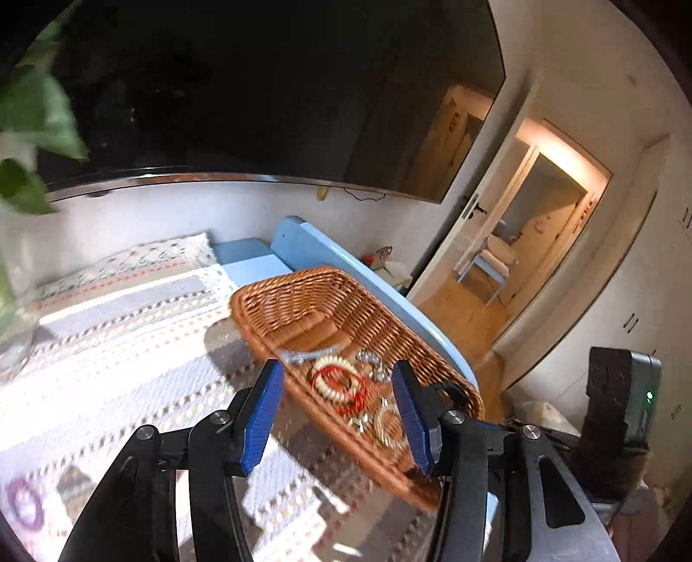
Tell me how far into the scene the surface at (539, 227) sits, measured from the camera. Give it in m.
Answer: 2.935 meters
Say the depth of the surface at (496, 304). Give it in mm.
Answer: 3079 millimeters
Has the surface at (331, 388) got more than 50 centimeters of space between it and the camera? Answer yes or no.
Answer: no
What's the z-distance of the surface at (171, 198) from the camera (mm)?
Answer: 288 millimeters
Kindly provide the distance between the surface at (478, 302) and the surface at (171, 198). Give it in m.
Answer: 3.158 meters
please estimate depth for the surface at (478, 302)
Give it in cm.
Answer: 284.7 centimeters
